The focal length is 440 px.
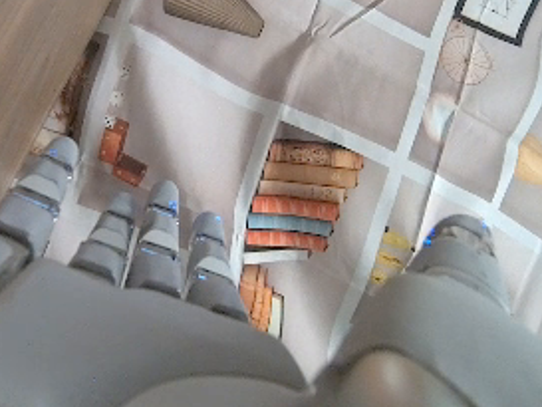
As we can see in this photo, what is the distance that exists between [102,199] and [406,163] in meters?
0.346

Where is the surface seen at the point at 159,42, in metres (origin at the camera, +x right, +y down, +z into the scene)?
(-0.125, -0.164, 0.467)

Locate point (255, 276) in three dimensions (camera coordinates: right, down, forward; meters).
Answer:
(-0.022, 0.078, 0.513)

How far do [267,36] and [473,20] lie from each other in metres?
0.265

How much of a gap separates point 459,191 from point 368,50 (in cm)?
18.6

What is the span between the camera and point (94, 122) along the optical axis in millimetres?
450

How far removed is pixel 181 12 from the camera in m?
0.475

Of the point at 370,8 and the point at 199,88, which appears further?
the point at 370,8

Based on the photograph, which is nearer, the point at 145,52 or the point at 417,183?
the point at 145,52

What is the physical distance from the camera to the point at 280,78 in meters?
0.519

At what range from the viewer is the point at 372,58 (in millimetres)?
544

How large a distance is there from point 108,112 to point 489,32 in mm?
477

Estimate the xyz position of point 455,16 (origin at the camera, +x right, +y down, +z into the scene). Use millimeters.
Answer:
(221, -214, 584)

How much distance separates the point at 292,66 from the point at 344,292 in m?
0.251

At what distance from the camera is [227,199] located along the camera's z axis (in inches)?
19.95

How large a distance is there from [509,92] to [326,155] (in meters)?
0.246

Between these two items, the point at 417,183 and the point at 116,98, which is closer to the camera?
the point at 116,98

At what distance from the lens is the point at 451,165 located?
0.554 meters

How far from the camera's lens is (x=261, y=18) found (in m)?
0.513

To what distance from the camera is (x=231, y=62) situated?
0.506 meters

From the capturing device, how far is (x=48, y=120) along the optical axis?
44.8 cm
